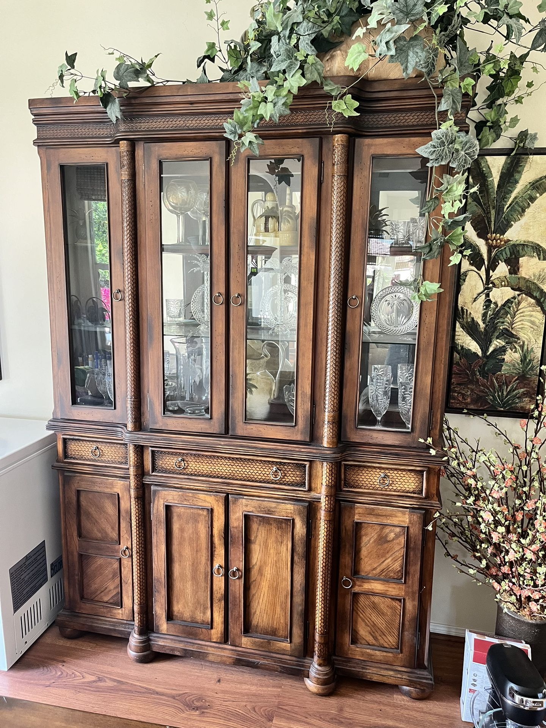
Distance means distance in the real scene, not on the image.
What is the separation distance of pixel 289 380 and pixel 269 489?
15.9 inches

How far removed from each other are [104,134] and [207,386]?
3.22 feet

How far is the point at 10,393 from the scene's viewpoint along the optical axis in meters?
2.59

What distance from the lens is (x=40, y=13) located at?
7.41ft

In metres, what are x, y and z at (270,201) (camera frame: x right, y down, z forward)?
(-0.01, -0.56, 1.78)

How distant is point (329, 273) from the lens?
1.75 metres

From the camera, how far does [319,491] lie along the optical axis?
1867mm

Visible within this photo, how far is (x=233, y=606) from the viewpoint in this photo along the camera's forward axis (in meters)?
2.01

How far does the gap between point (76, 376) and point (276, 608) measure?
1187 millimetres

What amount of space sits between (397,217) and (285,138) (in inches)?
17.9

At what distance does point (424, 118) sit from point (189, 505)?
1.57 metres

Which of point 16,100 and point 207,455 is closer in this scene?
point 207,455

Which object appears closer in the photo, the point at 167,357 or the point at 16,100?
the point at 167,357

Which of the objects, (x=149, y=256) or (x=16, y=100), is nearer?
(x=149, y=256)

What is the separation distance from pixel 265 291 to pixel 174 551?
3.51 ft

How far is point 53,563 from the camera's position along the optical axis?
2307 mm

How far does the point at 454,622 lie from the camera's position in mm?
2311

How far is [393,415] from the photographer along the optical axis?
1.83 m

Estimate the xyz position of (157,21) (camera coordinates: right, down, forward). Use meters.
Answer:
(-0.48, -1.42, 2.16)

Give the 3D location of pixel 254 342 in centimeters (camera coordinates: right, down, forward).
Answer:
(-7, -8, 186)

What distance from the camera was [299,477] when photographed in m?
1.88
